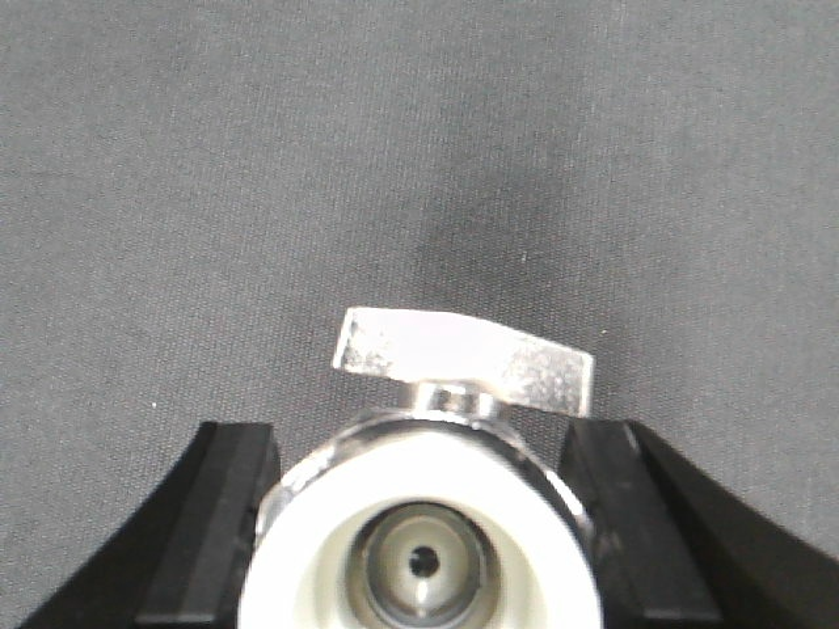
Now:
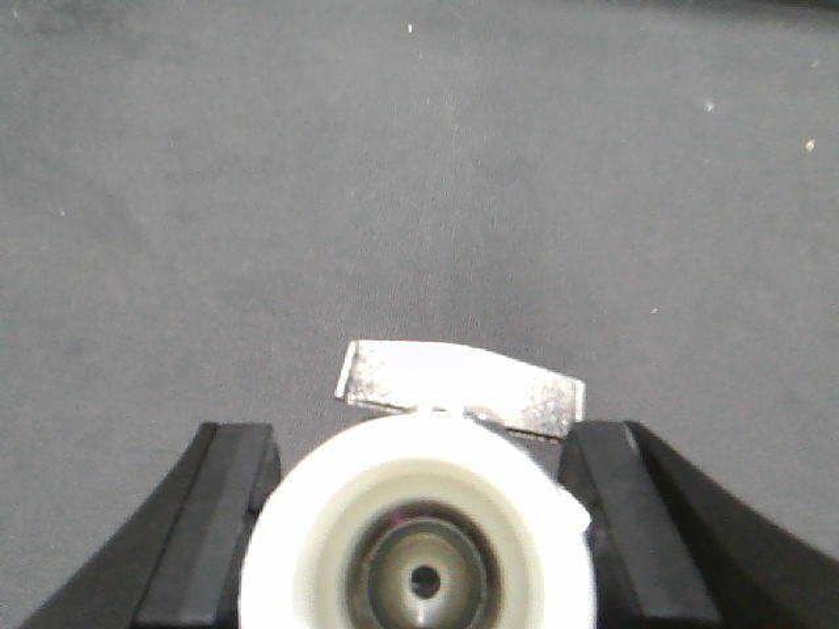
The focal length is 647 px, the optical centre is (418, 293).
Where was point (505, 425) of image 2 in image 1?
moved
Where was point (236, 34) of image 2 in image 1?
out of view
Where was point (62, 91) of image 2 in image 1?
out of view
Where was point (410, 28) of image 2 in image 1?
out of view
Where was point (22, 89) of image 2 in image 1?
out of view
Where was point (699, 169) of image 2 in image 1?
out of view
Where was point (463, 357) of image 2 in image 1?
moved
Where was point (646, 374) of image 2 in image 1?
[787, 40]
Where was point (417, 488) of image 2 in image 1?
moved
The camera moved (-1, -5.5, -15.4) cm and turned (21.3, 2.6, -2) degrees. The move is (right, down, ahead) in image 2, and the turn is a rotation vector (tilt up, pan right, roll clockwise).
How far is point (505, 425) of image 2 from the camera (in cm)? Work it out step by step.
Match in image 1: it moved, so can't triangulate
Depth ≈ 15.8 cm
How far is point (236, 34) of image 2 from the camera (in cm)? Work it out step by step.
Match in image 1: out of view, so can't triangulate
Depth ≈ 70.9 cm
